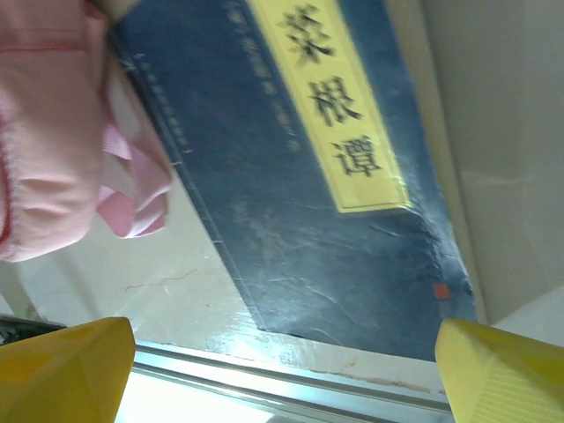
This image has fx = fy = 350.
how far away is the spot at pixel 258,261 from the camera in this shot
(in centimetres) 18.8
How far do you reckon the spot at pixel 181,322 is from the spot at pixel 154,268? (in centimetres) 5.4
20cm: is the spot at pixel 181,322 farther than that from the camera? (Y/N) Y
